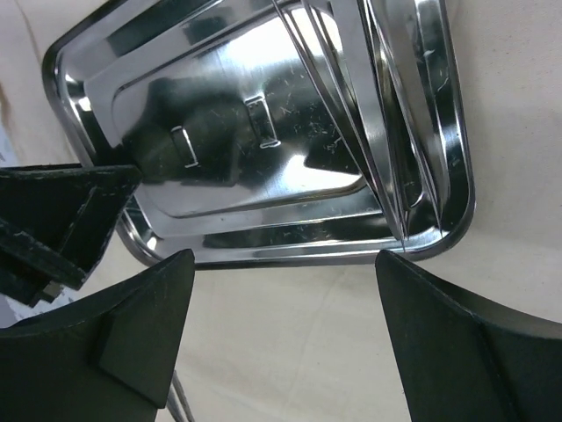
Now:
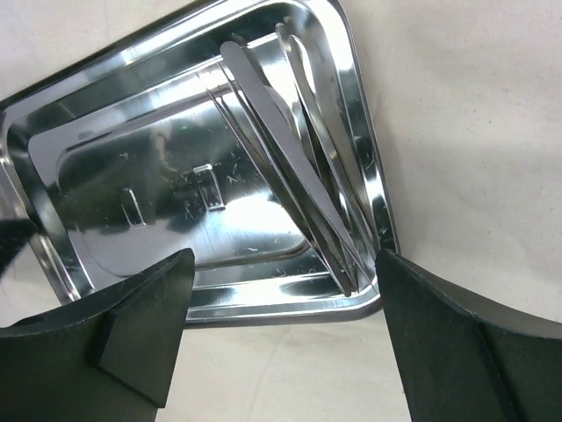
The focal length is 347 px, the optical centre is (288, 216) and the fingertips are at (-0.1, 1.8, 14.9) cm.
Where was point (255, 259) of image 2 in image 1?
[308, 198]
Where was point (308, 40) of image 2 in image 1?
out of view
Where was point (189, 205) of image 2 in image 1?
[241, 141]
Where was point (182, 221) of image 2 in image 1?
[234, 160]
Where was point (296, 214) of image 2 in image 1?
[355, 147]
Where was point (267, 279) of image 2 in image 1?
[321, 218]
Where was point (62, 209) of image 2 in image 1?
[120, 151]
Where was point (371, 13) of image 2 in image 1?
out of view
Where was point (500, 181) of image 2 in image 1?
out of view
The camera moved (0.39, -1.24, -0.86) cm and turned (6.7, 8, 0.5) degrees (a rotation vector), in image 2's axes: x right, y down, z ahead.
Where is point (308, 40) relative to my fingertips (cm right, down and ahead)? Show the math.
Same point in image 1: out of view, so can't triangulate
Estimated depth ≈ 14.7 cm
Right of the camera = (x − centre x) × depth ÷ focal length = (308 − 288) × 14.7 ÷ 347 = 0.8 cm
Down from the camera = (y − centre y) × depth ÷ focal length = (40 − 216) × 14.7 ÷ 347 = -7.5 cm
Offset = (right, down, depth) − fingertips = (0.8, -7.5, 14.7) − (-0.1, 1.8, 14.9) = (0.9, -9.3, -0.2) cm
Would the fingertips close on that exact spot? no
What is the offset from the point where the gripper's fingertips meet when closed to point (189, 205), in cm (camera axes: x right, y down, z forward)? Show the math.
Same point in image 1: (241, 141)
Lens distortion: small
With the camera's turn undone = (241, 141) rotated by (-6.7, -8, -0.5) degrees = (191, 182)
Parallax in y = 182 − 205 = -23 px
Pixels from centre = 182 − 216 = -34 px
Depth = (focal length × move down − pixels from centre × move ahead) ÷ parallax = (347 × (-1.24) − (-34) × (-0.86)) ÷ (-23) = (-430.28 − 29.24) ÷ (-23) = -459.52 ÷ (-23) = 20.0 cm
Right of the camera = (x − centre x) × depth ÷ focal length = (189 − 288) × 20.0 ÷ 347 = -5.7 cm
Down from the camera = (y − centre y) × depth ÷ focal length = (205 − 216) × 20.0 ÷ 347 = -0.6 cm
Offset = (right, down, depth) − fingertips = (-5.7, -0.6, 20.0) − (-0.1, 1.8, 14.9) = (-5.6, -2.4, 5.1) cm
Would the fingertips close on that exact spot? no
